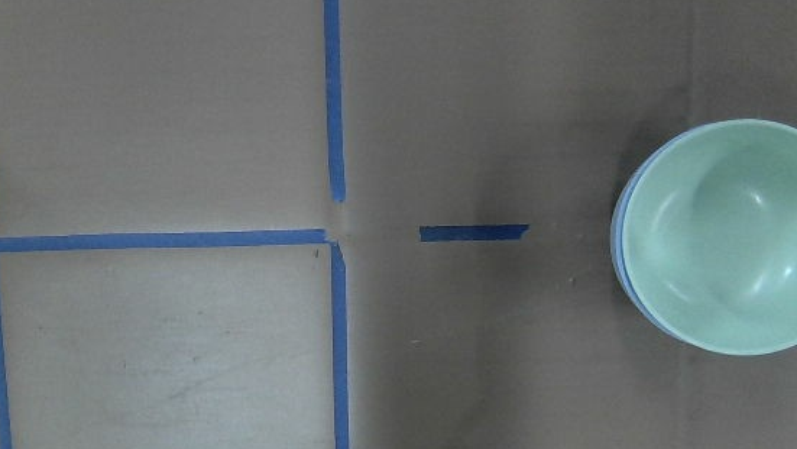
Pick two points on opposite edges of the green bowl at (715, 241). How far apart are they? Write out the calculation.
Physical size ≈ 13.4 cm
Edges: (715, 123), (715, 351)
Apparent size = 351 - 123 = 228 px
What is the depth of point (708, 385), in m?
0.469
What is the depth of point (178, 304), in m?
0.461
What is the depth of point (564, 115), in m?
0.446
